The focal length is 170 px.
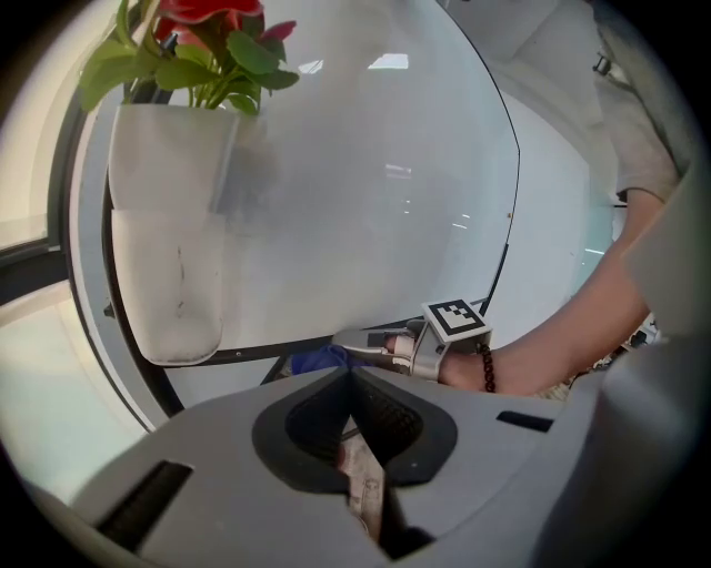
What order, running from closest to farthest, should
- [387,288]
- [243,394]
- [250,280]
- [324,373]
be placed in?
1. [243,394]
2. [324,373]
3. [250,280]
4. [387,288]

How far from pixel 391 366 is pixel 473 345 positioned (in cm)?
9.7

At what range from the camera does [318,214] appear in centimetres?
17.5

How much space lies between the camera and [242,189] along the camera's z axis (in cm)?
12.7

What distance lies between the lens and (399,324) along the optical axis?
1.100ft

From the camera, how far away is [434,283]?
1.191 feet

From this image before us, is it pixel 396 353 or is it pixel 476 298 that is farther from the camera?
pixel 476 298

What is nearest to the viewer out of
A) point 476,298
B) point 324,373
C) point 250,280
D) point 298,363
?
point 324,373

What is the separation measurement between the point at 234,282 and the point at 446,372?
23.2 centimetres

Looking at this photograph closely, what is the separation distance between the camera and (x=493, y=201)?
451 millimetres

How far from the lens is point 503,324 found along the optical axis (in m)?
1.00

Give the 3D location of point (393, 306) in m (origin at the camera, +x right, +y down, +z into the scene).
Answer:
(0.072, 0.041, 0.302)

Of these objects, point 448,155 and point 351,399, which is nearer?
point 351,399

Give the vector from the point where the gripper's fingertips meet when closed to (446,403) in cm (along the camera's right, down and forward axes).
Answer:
(3.2, -0.2, -5.1)

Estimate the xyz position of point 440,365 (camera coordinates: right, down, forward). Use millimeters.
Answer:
(84, 80, 145)

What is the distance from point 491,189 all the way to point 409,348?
0.60 metres

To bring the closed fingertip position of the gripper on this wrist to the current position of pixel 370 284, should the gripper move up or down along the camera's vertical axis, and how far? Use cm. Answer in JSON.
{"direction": "up", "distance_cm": 5.3}

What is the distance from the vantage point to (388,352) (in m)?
0.18

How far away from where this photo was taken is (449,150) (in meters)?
0.25

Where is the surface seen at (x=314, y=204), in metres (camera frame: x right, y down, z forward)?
(-0.043, -0.087, 0.169)

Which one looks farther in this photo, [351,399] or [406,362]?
[406,362]

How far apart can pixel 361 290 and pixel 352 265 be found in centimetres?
4.3

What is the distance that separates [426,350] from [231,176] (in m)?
0.25

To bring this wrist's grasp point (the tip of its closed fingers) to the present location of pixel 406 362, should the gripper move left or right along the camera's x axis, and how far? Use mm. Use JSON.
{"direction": "right", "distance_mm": 48}

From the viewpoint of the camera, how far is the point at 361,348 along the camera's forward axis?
0.18 m

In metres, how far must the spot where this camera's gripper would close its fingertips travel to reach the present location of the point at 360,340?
0.08

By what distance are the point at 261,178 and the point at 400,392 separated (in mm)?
198
